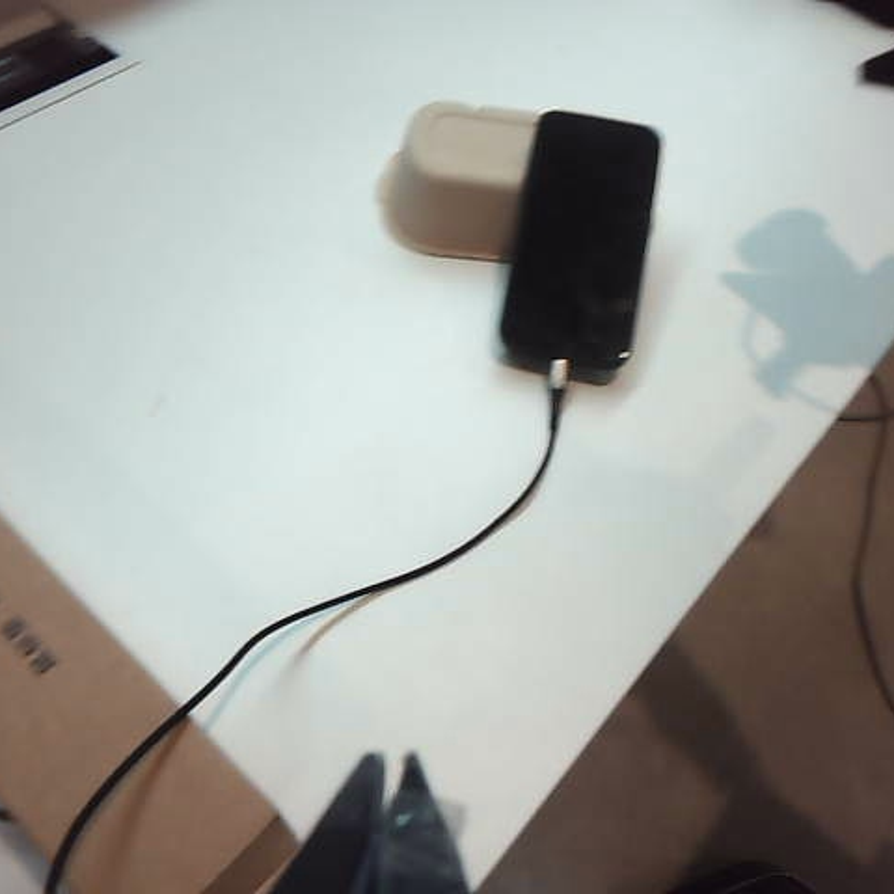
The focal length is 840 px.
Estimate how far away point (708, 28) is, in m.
0.75
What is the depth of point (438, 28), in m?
0.70
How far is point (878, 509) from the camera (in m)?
1.43
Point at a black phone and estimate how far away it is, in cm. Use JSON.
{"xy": [580, 243], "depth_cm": 51.4}
